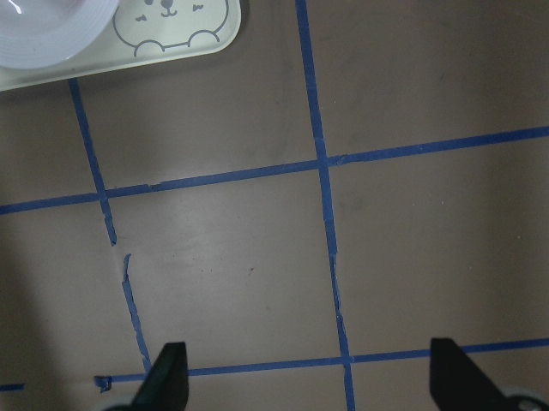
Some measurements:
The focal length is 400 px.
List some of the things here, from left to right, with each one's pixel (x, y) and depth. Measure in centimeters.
1. white bowl: [34, 33]; 39.4 cm
2. white tray: [140, 32]; 39.2 cm

